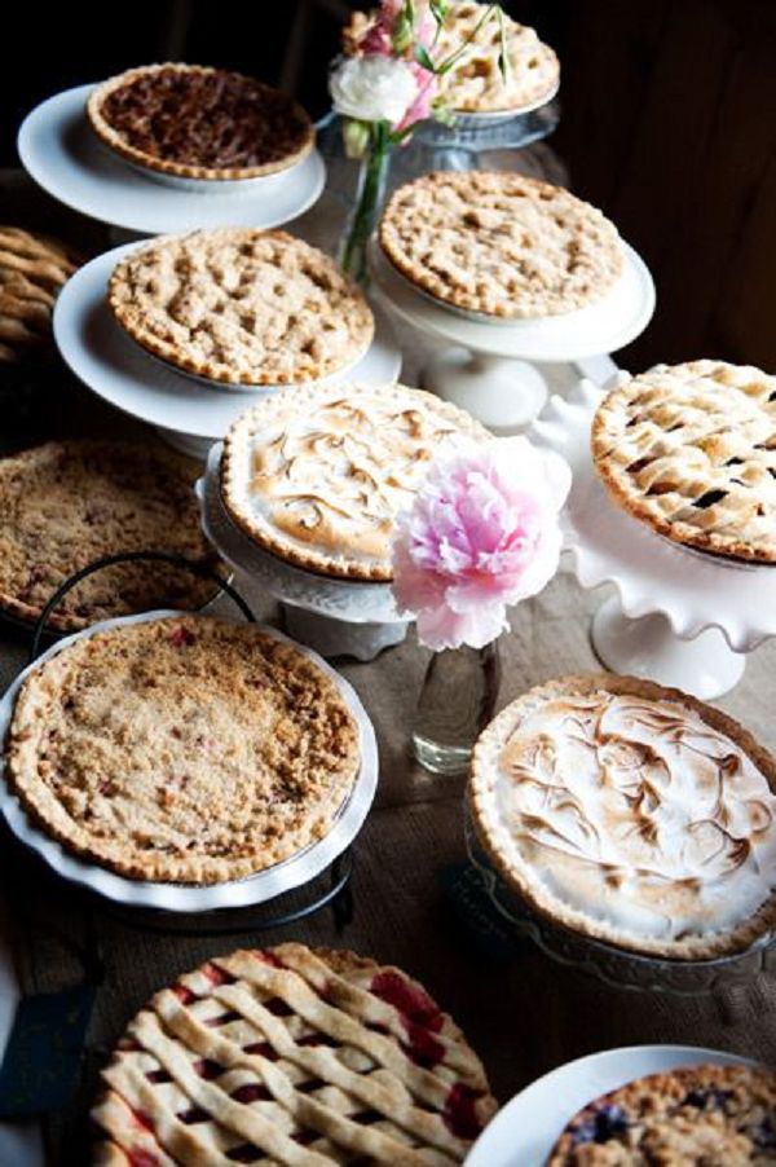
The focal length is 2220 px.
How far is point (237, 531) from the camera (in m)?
1.74
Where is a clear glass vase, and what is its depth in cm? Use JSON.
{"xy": [366, 206], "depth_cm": 205.9}
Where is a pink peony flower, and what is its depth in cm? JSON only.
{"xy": [479, 538], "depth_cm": 148.6}
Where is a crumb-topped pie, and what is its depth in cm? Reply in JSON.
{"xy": [183, 748], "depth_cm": 160.2}
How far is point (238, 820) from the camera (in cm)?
155.9
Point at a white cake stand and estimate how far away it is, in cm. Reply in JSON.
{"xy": [161, 381], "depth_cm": 190.5}
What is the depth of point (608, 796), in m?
1.55
